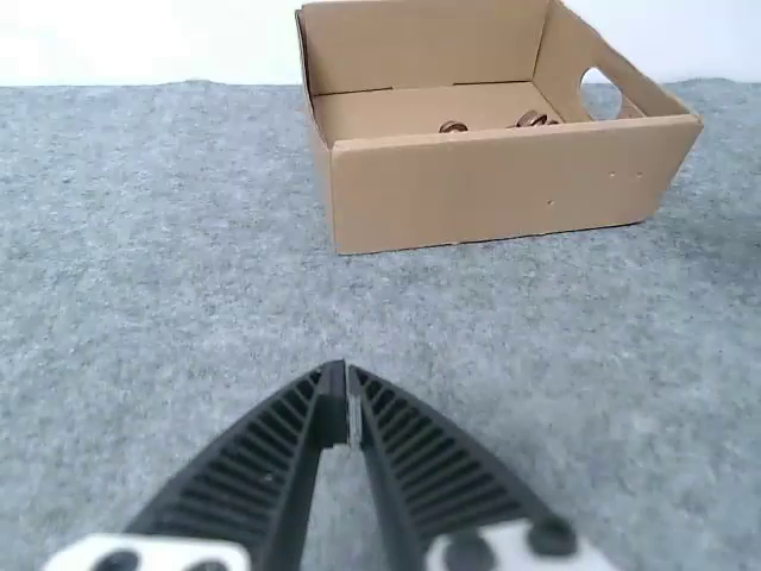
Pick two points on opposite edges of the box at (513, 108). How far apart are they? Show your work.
Real size ≈ 21.8 cm
Opposite edges: (315, 130), (666, 92)
Apparent size = √((666 - 315)² + (130 - 92)²) = 353 px
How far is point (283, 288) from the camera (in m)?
0.274
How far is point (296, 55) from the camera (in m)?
0.421
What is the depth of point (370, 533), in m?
0.193
